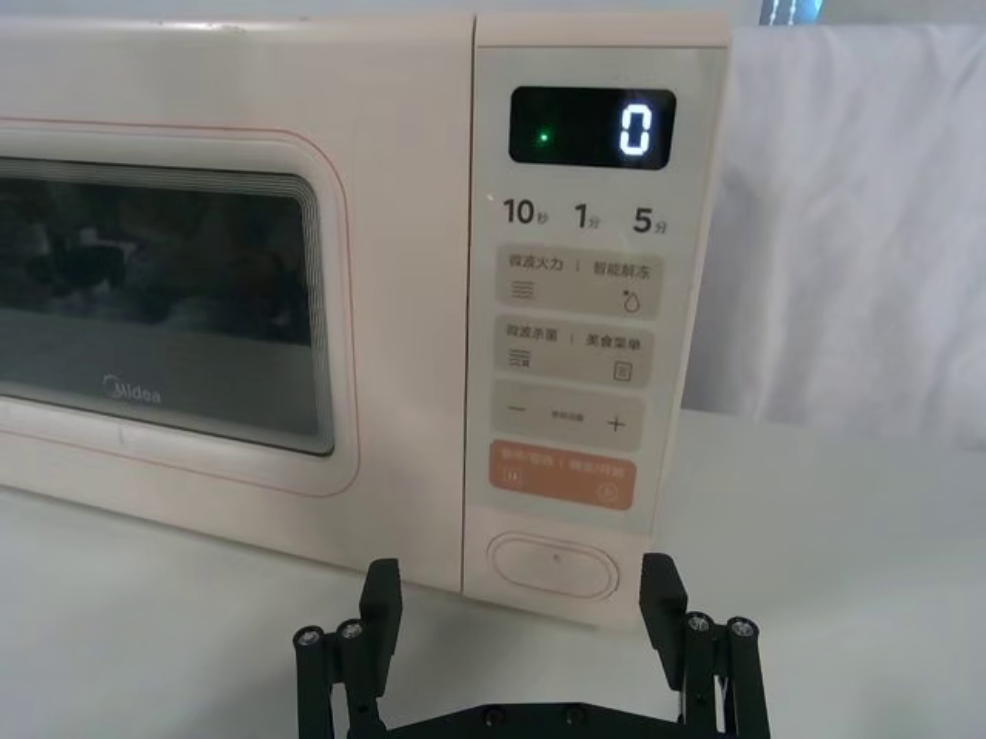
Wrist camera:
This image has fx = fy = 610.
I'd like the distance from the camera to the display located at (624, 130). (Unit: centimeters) 19.4
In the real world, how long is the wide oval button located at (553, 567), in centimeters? 5.7
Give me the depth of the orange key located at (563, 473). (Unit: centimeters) 24.4
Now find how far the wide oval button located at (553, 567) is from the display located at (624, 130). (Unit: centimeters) 17.7
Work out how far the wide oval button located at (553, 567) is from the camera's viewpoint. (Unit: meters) 0.263
